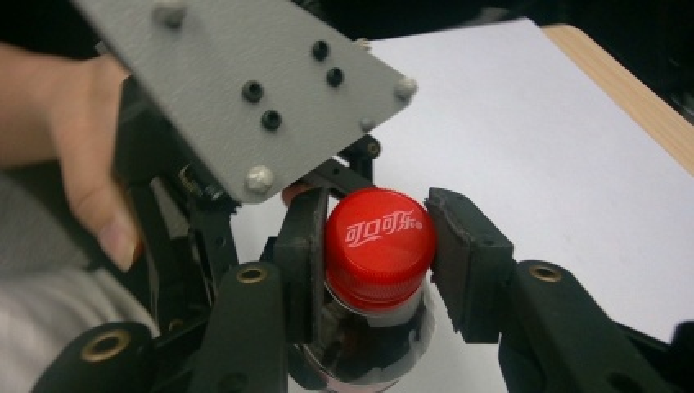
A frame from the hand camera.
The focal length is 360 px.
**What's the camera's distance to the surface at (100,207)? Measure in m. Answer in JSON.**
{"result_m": 0.118}

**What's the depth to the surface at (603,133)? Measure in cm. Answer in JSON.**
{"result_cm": 40.9}

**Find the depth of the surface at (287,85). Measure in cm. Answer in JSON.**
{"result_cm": 8.5}

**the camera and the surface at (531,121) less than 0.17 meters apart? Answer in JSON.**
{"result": false}

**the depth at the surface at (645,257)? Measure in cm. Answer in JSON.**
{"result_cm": 32.2}

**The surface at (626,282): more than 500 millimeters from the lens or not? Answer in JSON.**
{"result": false}

